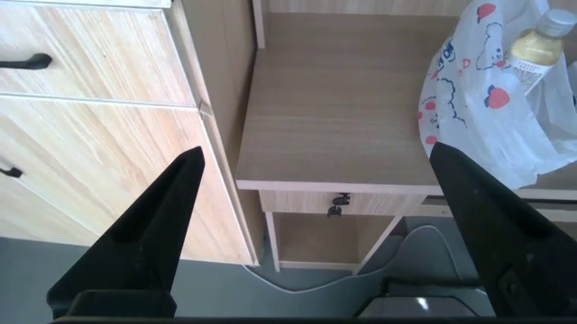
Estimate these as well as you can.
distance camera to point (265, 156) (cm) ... 49
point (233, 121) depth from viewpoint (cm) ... 53
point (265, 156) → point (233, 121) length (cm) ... 10
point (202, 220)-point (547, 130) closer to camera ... point (547, 130)
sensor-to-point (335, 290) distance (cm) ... 104
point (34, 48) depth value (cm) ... 34
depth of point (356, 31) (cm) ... 68
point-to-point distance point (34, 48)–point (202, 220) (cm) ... 46
